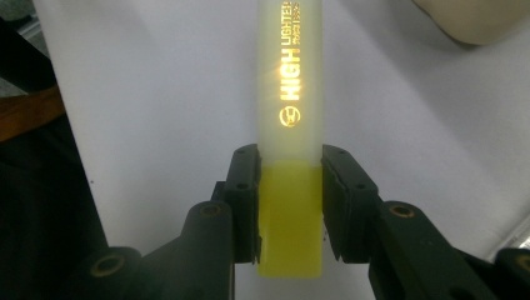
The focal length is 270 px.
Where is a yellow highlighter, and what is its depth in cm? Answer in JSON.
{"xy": [289, 46], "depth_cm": 8.4}
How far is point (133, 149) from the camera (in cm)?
16.1
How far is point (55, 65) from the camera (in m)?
0.18
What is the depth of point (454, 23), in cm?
13.0
